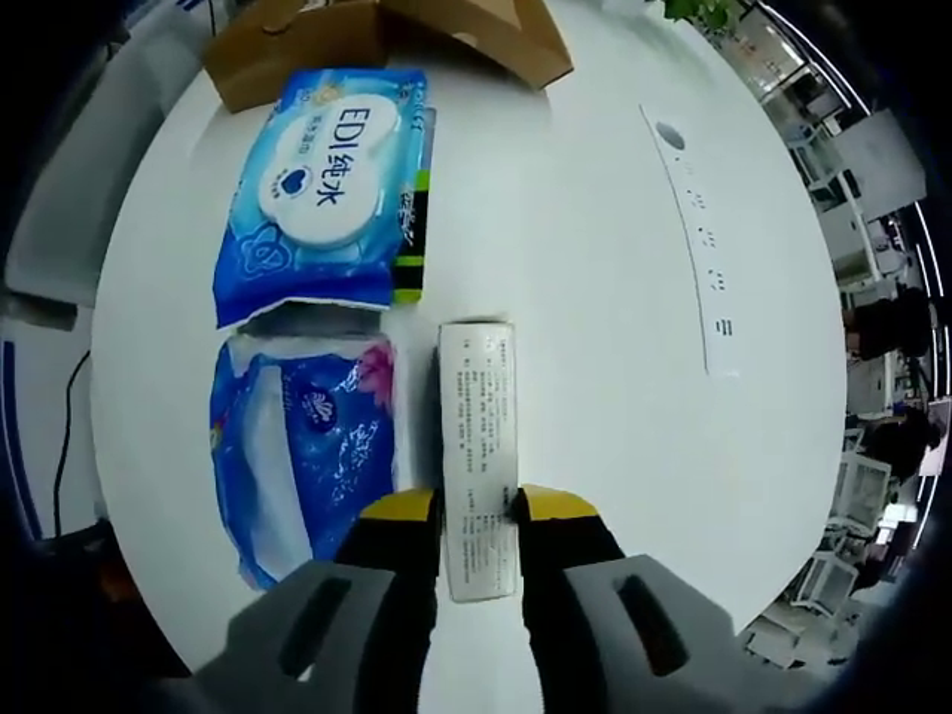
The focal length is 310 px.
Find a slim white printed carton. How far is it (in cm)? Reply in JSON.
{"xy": [476, 454], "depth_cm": 11.2}
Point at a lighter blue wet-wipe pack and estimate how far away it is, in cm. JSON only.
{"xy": [327, 179], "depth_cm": 13.0}
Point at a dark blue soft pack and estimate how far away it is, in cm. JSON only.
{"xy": [305, 446], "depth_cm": 10.0}
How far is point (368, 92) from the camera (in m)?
0.140
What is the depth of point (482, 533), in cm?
10.0
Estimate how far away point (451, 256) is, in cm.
17.7
